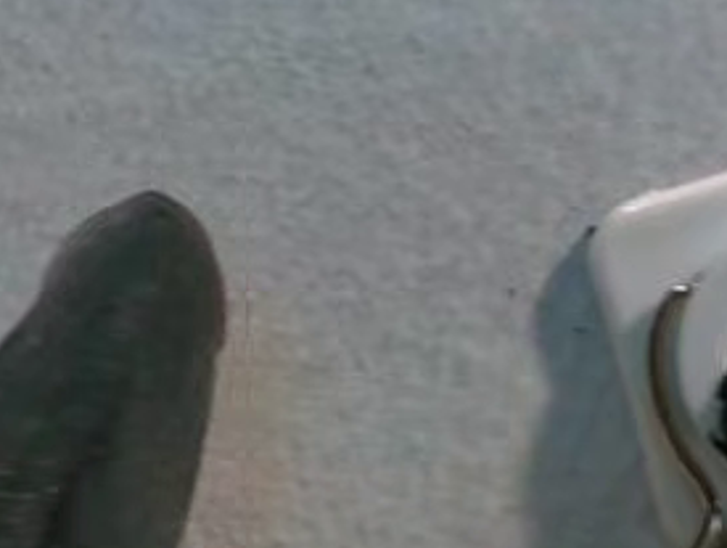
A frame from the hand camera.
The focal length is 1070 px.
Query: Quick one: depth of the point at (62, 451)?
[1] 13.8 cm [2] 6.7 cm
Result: 2
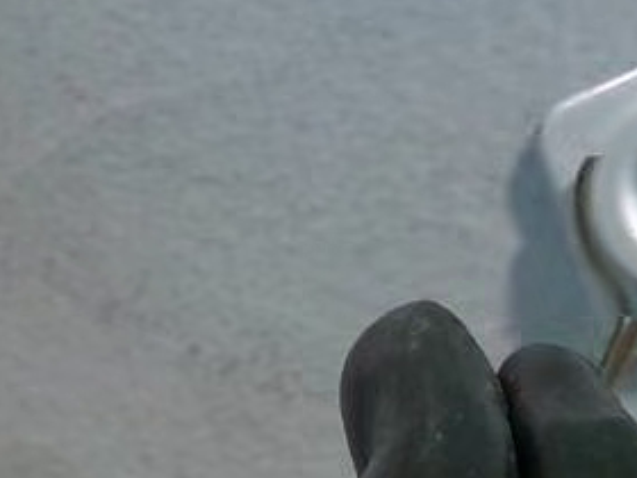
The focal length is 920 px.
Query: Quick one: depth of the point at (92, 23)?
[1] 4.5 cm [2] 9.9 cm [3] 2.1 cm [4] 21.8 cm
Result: 4
